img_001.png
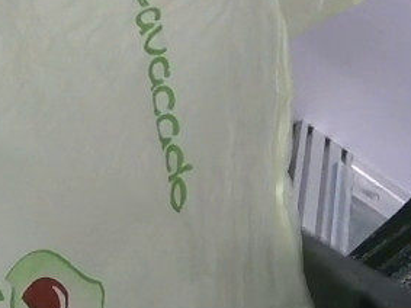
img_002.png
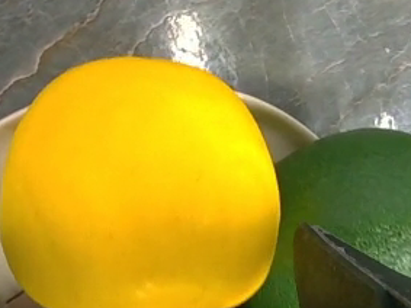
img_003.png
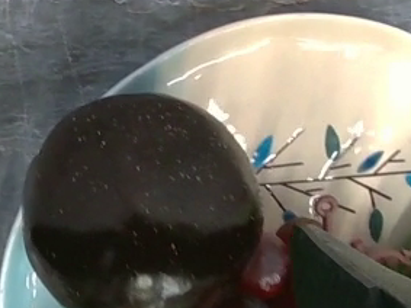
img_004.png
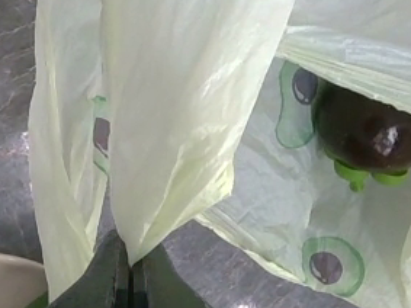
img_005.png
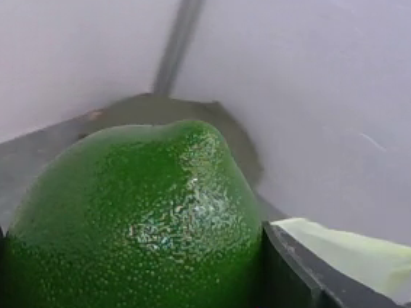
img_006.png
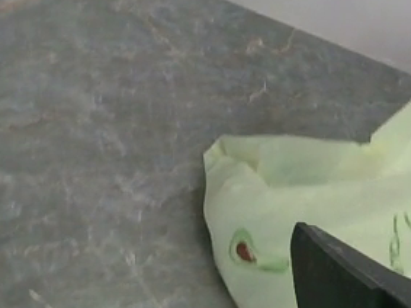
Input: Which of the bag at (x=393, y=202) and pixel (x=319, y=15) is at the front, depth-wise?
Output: bag at (x=393, y=202)
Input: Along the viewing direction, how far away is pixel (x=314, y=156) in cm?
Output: 50.0
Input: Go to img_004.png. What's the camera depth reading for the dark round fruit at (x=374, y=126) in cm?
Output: 32.3
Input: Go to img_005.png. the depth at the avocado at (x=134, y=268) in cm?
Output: 12.1
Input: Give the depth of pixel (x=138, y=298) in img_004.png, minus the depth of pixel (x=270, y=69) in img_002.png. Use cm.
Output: -12.5
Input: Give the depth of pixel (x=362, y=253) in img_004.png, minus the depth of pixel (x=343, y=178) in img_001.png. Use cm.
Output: -34.9
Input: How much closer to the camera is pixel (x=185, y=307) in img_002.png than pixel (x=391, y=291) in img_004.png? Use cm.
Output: 22.8
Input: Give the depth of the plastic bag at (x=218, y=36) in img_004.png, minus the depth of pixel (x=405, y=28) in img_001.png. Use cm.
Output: -43.2
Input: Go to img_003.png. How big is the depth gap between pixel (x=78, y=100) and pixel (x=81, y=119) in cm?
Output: 4.1
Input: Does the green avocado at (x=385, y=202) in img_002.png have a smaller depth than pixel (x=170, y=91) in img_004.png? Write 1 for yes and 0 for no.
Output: 0
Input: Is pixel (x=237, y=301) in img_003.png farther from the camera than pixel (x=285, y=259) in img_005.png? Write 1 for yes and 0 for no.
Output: 1
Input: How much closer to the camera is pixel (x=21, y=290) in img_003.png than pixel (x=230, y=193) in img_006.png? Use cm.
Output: 30.8
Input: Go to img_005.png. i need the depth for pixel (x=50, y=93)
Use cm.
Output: 82.8
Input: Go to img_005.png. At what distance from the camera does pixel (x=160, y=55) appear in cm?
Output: 99.7
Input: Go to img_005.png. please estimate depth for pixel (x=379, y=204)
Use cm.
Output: 85.7
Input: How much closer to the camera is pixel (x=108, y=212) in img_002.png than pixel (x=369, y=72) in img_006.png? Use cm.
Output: 70.1
